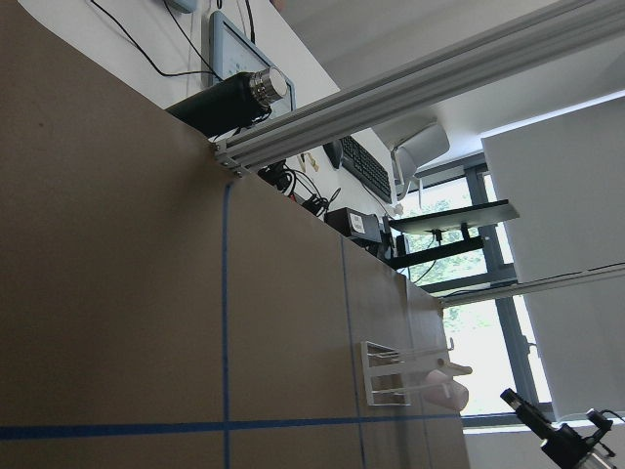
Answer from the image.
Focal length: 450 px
### Distance to the surface at (554, 392) exceeds distance to the surface at (224, 268) by how much (meters)?
1.78

### How far does the surface at (289, 358) lie from the point of view of this shot (meters)?
0.74

### For this image, determine the depth of the surface at (358, 216). Give it in meters.
1.27

### Distance from the surface at (224, 268) to the surface at (289, 358) (meters)?
0.20

### which of the surface at (565, 355) and the surface at (425, 221) does the camera see from farther away
surface at (565, 355)

### The surface at (391, 409) is how far from the camera (meters)?
1.03

